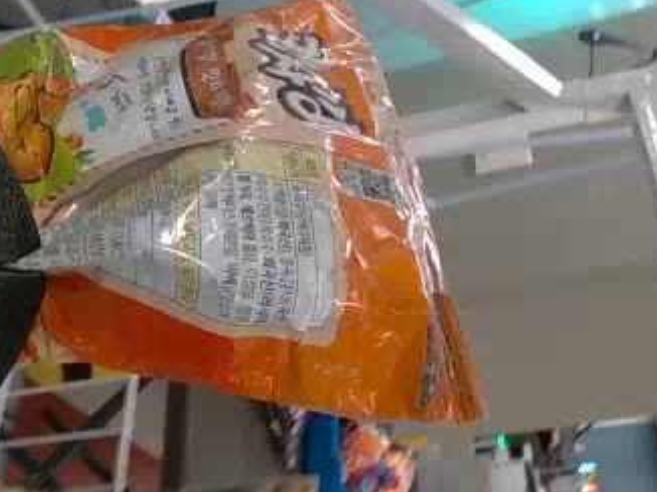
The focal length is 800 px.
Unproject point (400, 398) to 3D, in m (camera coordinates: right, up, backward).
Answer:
(0.015, -0.031, -0.163)

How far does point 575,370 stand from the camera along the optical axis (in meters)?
1.795

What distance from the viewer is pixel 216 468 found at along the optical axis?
1.065 m

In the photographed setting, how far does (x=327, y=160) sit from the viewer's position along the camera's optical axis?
6.91 inches

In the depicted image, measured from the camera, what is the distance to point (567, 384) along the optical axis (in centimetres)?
184.8

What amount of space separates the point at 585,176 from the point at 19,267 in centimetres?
154.4

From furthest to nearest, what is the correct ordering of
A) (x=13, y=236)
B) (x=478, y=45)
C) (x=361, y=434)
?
(x=361, y=434)
(x=478, y=45)
(x=13, y=236)

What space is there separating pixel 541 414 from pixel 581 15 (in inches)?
37.89

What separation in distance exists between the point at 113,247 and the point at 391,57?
191.3cm

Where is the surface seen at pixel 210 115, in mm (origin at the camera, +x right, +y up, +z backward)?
(-26, 28, -174)

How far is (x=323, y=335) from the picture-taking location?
16.0cm

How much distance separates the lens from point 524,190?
1.623 metres

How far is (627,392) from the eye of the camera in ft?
6.098

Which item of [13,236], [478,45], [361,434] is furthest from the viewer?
[361,434]

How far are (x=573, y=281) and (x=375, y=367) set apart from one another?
144.3 cm

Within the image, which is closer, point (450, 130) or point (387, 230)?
point (387, 230)

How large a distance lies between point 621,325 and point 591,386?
26.1 centimetres

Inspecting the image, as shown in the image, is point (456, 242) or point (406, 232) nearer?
point (406, 232)

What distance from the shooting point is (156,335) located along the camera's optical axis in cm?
16.2

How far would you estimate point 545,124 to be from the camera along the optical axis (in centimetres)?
38.7

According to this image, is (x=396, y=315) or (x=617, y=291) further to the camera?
(x=617, y=291)

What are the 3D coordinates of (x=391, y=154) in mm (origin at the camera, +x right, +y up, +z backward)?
(15, 21, -185)

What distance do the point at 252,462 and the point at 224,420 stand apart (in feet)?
0.325
